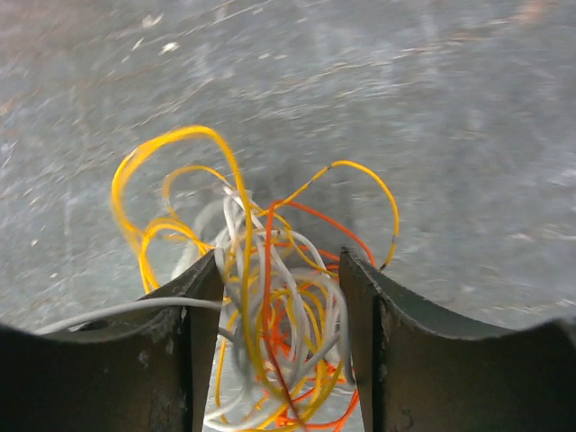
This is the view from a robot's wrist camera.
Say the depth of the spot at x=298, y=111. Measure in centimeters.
22.1 centimeters

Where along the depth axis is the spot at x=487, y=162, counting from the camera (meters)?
0.207 meters

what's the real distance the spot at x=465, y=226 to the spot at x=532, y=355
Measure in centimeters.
18.0 centimeters

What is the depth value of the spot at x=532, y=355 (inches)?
1.6 inches

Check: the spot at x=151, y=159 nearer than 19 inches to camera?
Yes

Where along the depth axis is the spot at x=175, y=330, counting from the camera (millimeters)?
84 millimeters

